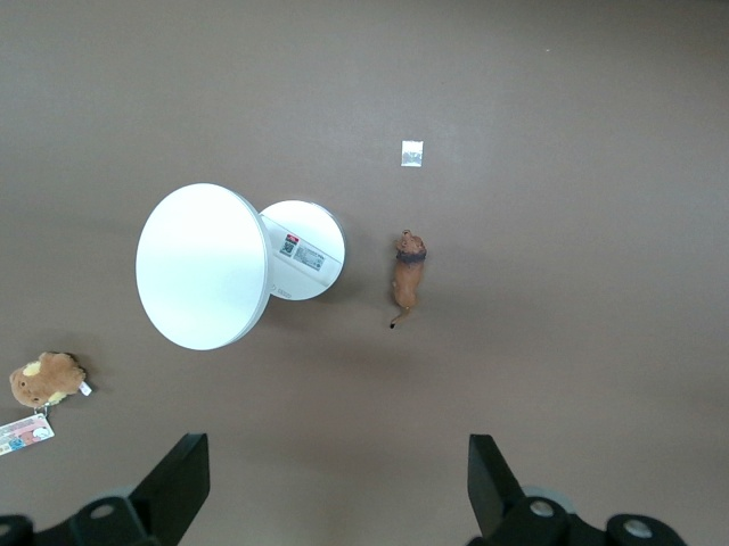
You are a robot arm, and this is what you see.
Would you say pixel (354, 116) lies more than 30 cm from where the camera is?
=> yes
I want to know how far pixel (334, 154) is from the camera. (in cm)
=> 52.5 cm
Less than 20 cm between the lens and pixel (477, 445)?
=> yes
